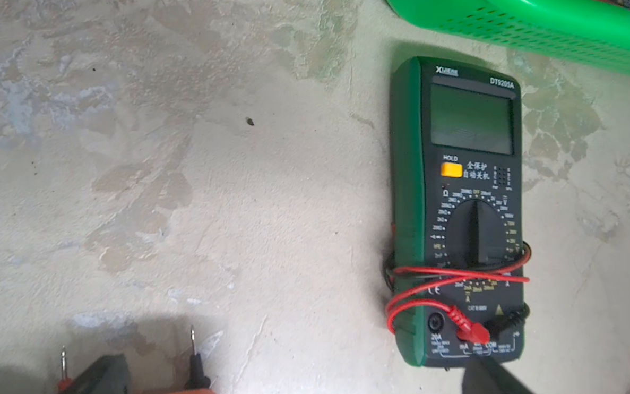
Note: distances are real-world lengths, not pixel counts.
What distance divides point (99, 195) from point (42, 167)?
0.028 meters

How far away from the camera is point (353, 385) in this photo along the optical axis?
0.222 m

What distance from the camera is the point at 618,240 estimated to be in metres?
0.299

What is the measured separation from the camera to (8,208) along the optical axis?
0.163 meters

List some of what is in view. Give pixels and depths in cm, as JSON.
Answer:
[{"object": "bare tabletop", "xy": [81, 110], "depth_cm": 17.2}]

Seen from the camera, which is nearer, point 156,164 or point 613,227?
point 156,164

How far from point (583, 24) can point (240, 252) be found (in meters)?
0.192

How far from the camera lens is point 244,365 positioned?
0.200m

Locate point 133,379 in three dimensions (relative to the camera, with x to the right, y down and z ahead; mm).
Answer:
(-92, 86, 182)

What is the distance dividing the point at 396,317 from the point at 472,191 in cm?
8.2

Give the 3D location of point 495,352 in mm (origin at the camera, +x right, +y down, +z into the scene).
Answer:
(102, 82, 213)

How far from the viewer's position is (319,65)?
21.5 centimetres

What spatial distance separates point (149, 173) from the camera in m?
0.183

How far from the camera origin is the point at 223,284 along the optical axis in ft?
0.644

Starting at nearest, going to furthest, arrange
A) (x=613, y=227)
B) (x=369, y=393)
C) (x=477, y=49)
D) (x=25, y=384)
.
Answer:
(x=25, y=384) → (x=369, y=393) → (x=477, y=49) → (x=613, y=227)

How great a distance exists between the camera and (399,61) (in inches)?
9.21

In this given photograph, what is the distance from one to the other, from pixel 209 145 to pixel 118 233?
0.204 feet

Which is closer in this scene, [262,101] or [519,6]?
[519,6]
